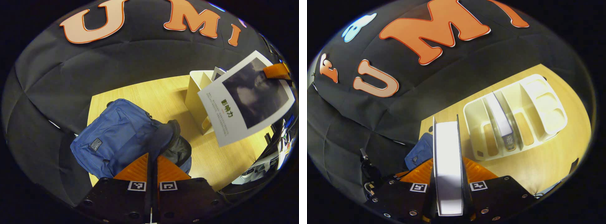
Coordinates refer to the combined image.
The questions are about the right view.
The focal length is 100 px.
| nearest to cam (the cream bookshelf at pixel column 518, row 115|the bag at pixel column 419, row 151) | cream bookshelf |
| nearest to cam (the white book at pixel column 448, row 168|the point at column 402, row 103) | white book at pixel column 448, row 168 |
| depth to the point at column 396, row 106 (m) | 0.635 |
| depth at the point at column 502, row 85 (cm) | 57.1 |
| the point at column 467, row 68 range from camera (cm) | 46.9 |
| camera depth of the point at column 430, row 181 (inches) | 3.0 |
